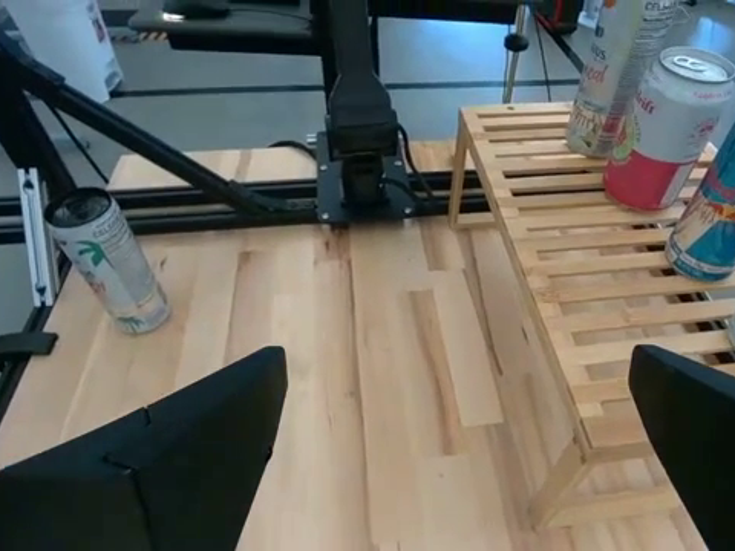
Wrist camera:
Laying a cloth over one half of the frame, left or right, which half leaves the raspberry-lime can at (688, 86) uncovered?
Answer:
left
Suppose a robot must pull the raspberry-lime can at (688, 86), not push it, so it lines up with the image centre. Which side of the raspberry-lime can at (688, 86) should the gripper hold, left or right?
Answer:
left
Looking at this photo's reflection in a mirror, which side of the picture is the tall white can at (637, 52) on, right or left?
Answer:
left
